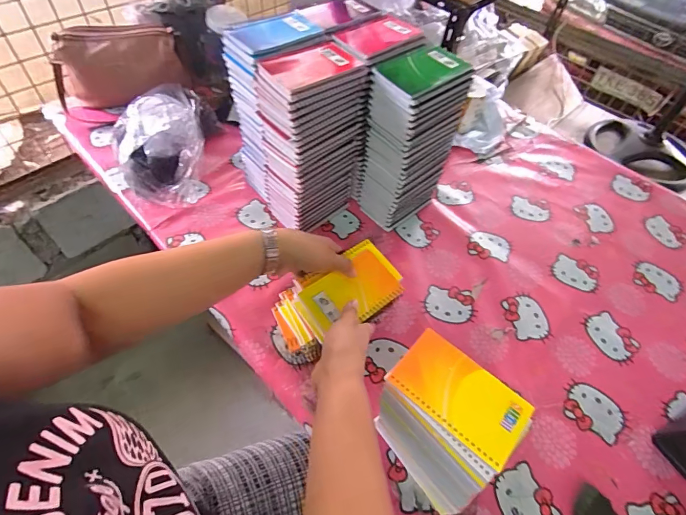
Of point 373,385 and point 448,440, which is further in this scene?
point 373,385

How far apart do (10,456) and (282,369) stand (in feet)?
1.225

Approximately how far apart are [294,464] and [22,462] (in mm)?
366

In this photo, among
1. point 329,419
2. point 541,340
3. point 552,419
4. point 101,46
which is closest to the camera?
point 329,419

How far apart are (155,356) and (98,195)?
1.719 feet

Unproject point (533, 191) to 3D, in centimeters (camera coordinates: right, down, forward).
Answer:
(41.4, -14.4, 84.6)

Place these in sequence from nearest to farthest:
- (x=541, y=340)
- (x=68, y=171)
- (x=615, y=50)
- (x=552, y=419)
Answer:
(x=552, y=419) → (x=541, y=340) → (x=68, y=171) → (x=615, y=50)

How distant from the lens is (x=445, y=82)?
1.830ft

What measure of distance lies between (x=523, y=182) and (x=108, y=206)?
109.2 centimetres

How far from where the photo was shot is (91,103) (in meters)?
0.901

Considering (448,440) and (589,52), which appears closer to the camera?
(448,440)

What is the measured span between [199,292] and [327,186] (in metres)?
0.338

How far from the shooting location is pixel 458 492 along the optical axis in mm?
407

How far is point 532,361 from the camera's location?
1.990 ft

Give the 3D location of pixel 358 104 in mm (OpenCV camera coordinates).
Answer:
(25, -242, 616)

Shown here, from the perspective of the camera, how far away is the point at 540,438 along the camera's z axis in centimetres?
53.7

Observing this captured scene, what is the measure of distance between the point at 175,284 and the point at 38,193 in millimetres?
868

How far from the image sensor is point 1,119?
87.8 cm

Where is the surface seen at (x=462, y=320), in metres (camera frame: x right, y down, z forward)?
(0.199, 0.104, 0.648)

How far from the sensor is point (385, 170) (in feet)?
2.186

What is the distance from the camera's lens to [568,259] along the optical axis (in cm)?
72.8

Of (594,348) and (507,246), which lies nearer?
(594,348)

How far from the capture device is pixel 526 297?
0.678 meters
